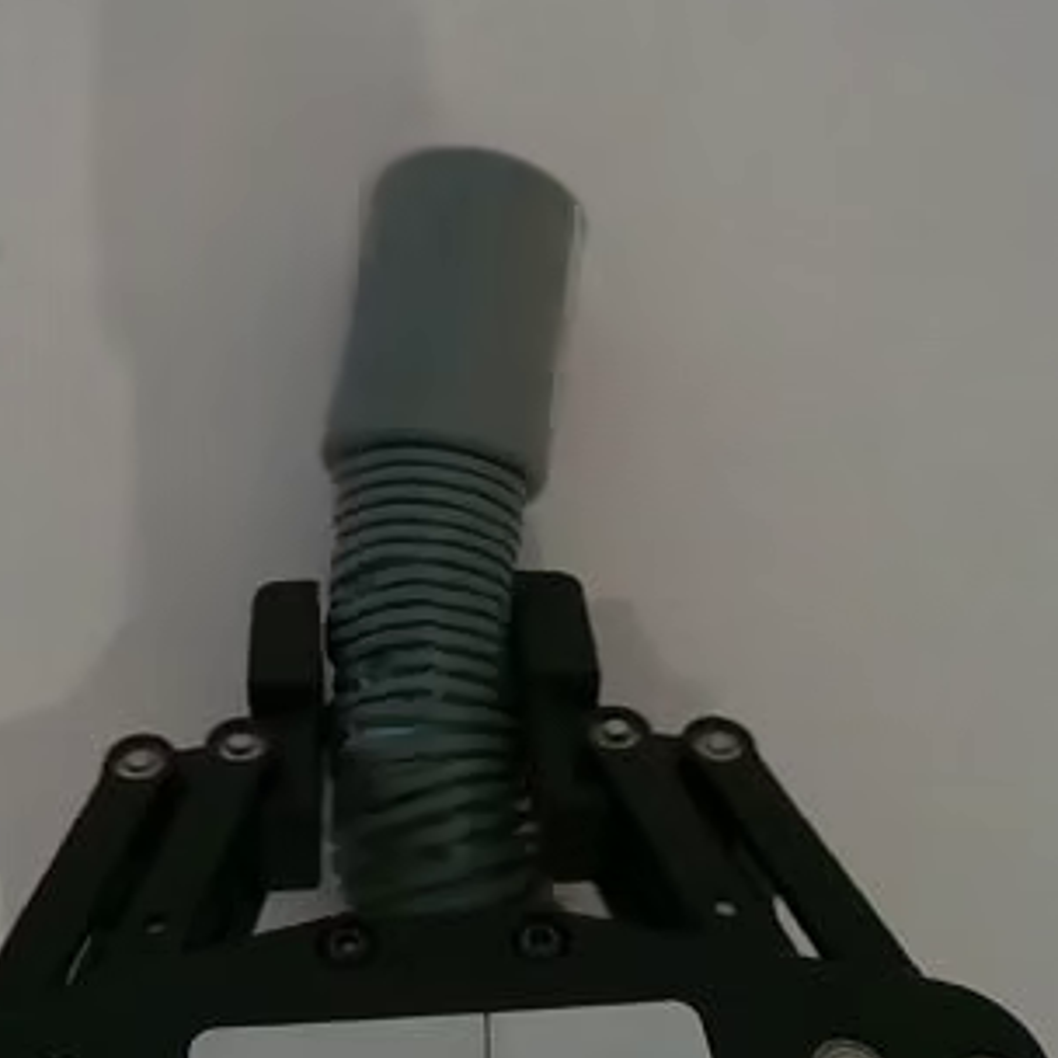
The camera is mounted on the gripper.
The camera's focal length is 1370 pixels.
How long is the cuff near (461,314) at its longest point?
approximately 3.7 cm

Find the depth of the ribbed hose near (419,562).
approximately 15.8 cm

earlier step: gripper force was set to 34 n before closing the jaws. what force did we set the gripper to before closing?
the gripper force was set to 34 n.

How far is it from the cuff near (461,314) over to the ribbed hose near (419,562)?
approximately 3.0 cm

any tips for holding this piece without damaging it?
grip it gently but firmly so it doesn't get crushed or slip out of the jaws.

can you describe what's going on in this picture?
a black two-jaw gripper is holding a grey tube-like piece with a ribbed section and a smooth end. the background is a plain, pale surface with some soft shadows, and the lighting is fairly dim.

How wide must the gripper open to fit around the cuff near (461,314)?
approximately 2.6 cm

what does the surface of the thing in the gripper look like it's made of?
plastic or rubber

